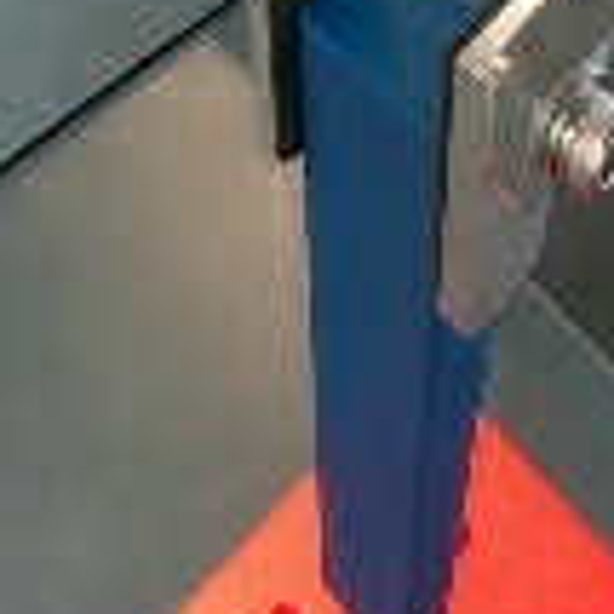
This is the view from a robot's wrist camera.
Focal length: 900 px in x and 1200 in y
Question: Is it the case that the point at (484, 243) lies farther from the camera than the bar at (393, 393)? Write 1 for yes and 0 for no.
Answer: 0

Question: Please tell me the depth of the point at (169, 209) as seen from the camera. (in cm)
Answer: 51.8 cm

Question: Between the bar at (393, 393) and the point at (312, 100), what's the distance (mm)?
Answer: 46 mm

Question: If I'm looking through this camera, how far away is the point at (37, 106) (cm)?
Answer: 54.2 cm

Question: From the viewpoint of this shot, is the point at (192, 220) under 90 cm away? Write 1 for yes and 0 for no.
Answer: 1

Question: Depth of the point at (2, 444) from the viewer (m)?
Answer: 0.449 m

